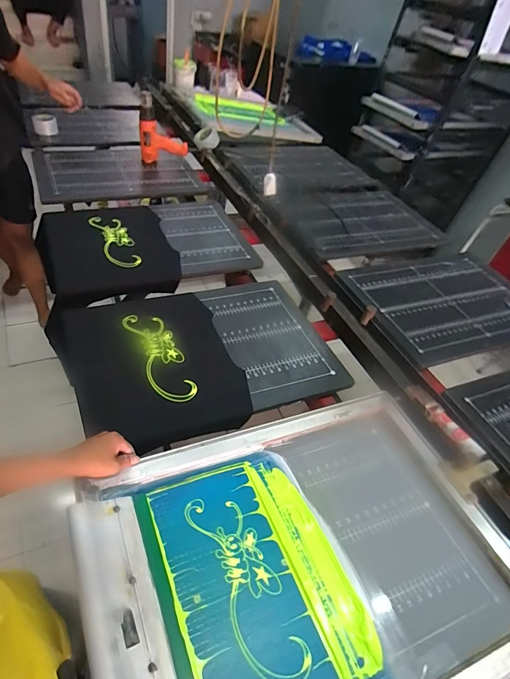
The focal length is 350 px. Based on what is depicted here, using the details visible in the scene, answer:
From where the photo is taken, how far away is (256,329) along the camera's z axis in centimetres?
90.3

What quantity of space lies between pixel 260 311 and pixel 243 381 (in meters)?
0.25

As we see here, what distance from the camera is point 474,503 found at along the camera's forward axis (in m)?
0.65

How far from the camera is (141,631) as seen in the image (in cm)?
39.7

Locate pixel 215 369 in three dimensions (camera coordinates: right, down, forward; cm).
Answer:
(-9.5, 7.4, 77.9)

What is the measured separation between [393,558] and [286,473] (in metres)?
0.21

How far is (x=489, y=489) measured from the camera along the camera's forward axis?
0.72 metres

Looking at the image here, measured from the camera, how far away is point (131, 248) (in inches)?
40.68

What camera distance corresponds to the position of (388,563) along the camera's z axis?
568 millimetres

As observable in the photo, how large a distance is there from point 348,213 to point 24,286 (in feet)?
5.38

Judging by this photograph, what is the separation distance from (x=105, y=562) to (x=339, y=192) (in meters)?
1.48

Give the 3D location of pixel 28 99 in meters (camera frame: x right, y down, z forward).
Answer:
(-0.992, -1.018, 1.528)

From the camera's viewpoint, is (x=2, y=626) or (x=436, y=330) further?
(x=436, y=330)

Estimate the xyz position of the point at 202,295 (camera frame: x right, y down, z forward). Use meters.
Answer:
(-0.149, -0.109, 0.944)

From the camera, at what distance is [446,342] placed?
1.02 meters

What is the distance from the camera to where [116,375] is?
721 millimetres

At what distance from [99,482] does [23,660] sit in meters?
0.27

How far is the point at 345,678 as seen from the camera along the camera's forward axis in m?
0.44

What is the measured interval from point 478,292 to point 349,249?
1.336ft

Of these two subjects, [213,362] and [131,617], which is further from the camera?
[213,362]

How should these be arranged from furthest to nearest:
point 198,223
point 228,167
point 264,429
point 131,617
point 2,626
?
point 228,167, point 198,223, point 264,429, point 131,617, point 2,626

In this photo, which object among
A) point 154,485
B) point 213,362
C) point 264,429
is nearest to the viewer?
point 154,485

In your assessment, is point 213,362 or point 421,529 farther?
point 213,362
